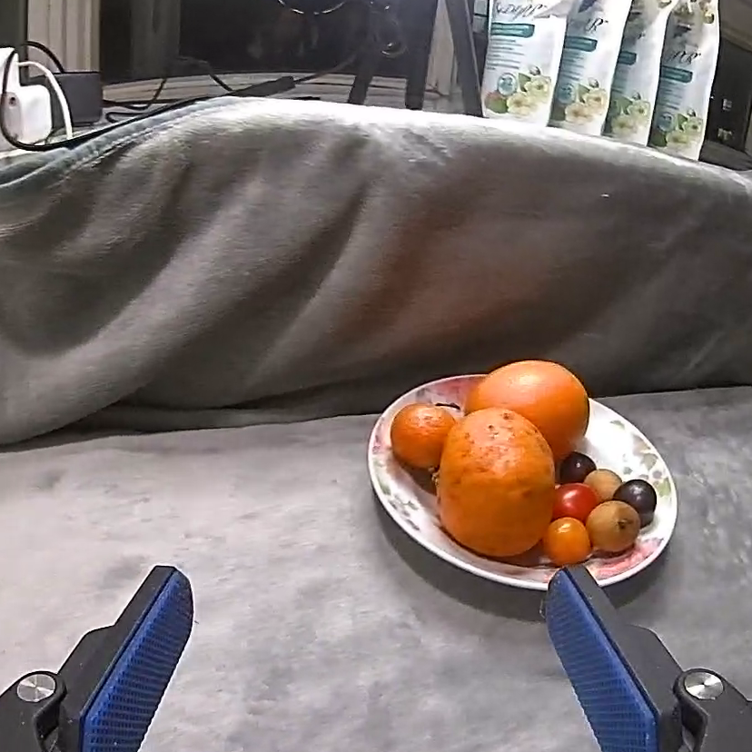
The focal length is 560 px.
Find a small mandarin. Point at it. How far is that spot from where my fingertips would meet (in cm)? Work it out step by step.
Where the fingertips would meet: pixel (368, 569), depth ≈ 13.1 cm
Small mandarin: pixel (422, 435), depth ≈ 29.3 cm
Ahead = object depth - fingertip depth = 29.3 - 13.1 = 16.2 cm
Right of the fingertips ≈ 2.8 cm
Down from the fingertips ≈ -2.9 cm
Total distance = √(ahead² + right² + down²) = √(16.2² + 2.8² + (-2.9)²) = 16.7 cm
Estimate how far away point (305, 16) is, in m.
0.902
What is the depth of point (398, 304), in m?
0.337
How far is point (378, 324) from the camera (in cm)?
34.2
